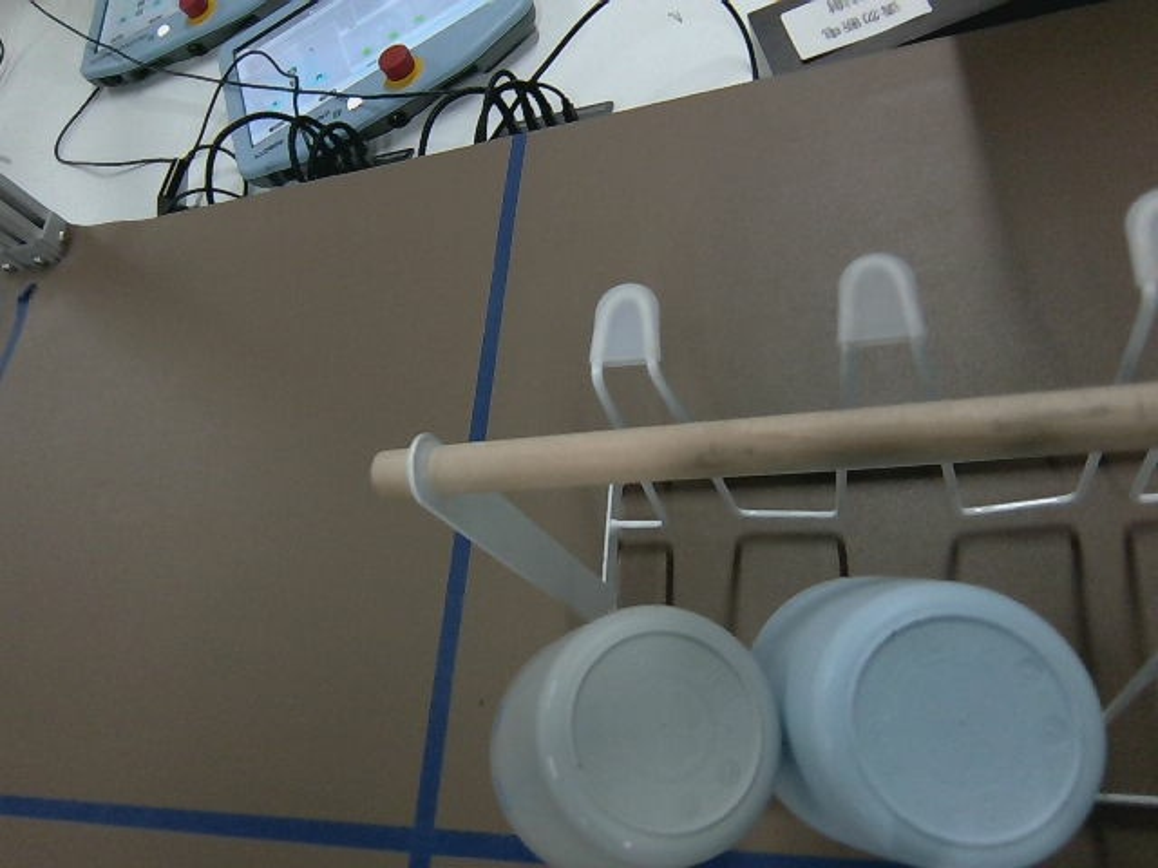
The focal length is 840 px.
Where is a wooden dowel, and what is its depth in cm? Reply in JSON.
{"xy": [1108, 416], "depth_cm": 16.6}
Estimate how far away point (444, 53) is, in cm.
70.4
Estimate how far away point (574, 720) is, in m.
0.188
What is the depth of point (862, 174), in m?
0.422
